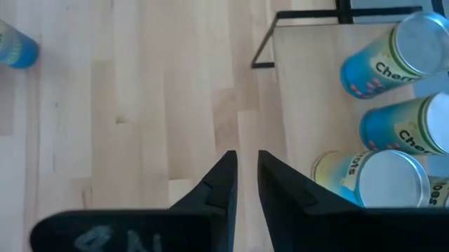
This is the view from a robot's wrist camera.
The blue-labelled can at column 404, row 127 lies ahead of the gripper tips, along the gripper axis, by 130 millimeters.
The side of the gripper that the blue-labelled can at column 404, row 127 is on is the right.
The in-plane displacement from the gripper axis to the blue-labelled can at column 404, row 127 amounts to 182 millimeters to the right and 31 millimeters down.
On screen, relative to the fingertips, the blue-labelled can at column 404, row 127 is higher.
